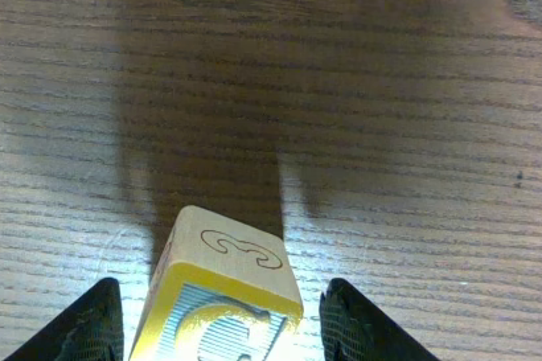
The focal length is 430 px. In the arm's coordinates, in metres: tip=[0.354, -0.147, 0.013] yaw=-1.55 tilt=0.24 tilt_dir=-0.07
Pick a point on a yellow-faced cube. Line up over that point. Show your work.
Yellow-faced cube: at (222, 311)
Where the gripper would land: (214, 304)
Gap right in the image ≈ 0.001 m
Gap up in the image ≈ 0.004 m
Image right, in the arm's axes = (cos(yaw), sin(yaw)) = (cos(-1.55), sin(-1.55)) = (0.021, -1.000)
Image up, in the arm's axes = (-sin(yaw), cos(yaw)) = (1.000, 0.021)
Move = gap right × image right + gap up × image up = 0.001 × (0.021, -1.000) + 0.004 × (1.000, 0.021) = (0.004, -0.001) m
Goal = tip + move = (0.354, -0.147) + (0.004, -0.001) = (0.358, -0.148) m
Distance to move = √(0.004² + (-0.001)²) = 0.004 m
Already lined up (within 0.02 m)? 0.004 < 0.02, so yes
